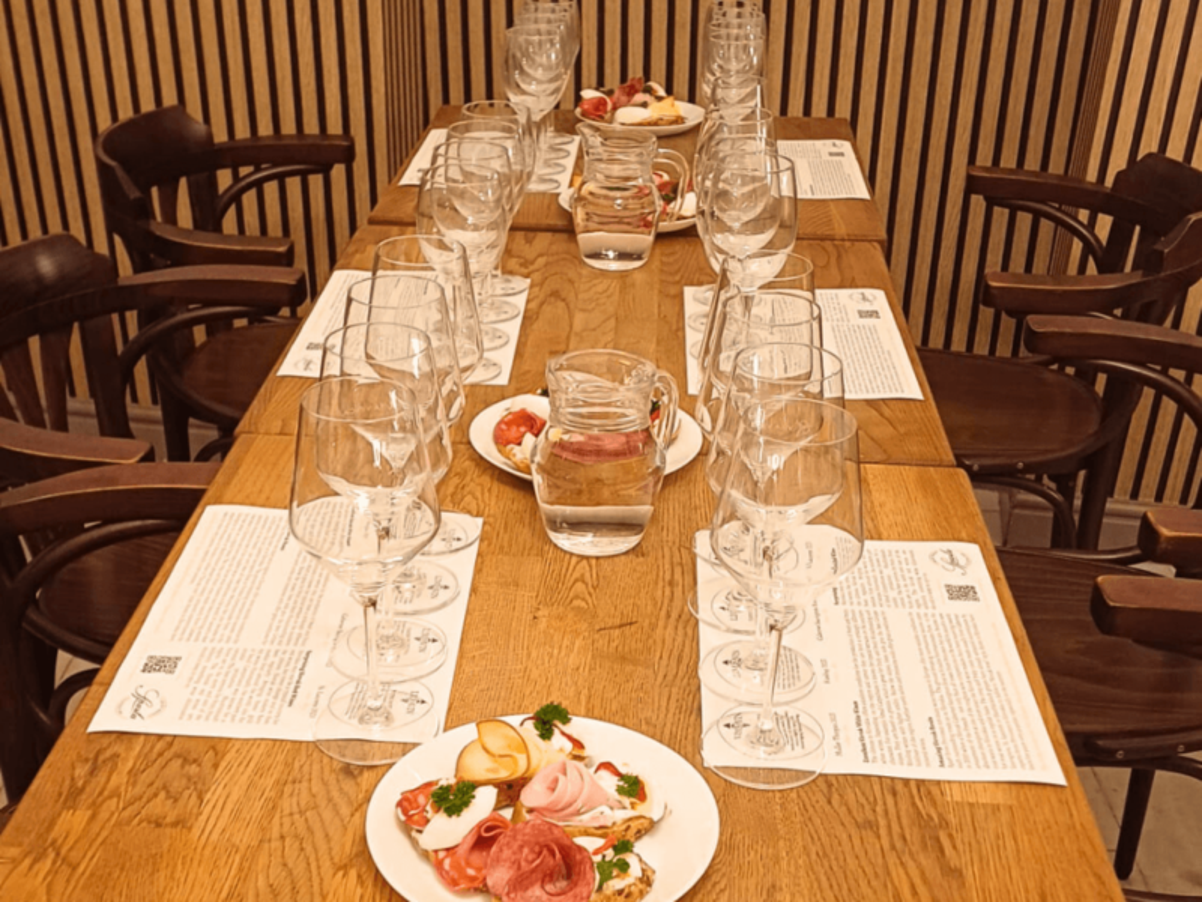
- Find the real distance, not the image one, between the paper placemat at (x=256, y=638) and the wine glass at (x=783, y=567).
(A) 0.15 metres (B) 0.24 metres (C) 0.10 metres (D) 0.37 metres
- D
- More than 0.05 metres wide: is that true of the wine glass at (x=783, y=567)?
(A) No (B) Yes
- B
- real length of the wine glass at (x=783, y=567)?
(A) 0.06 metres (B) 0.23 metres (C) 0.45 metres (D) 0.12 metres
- B
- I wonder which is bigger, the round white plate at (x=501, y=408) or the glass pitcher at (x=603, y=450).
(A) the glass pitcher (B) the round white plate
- B
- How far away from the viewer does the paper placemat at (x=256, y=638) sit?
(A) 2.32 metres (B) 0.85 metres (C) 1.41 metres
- C
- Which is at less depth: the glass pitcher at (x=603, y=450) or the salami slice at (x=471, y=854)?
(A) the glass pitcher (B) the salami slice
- B
